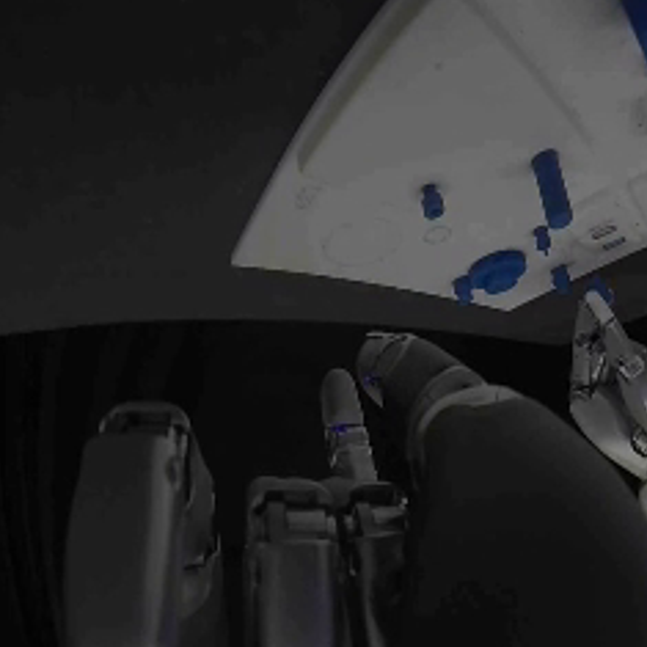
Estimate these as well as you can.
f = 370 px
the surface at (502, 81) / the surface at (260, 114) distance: 12.0cm
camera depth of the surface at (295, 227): 27.2cm
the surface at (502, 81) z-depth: 15.7cm
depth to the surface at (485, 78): 15.6cm
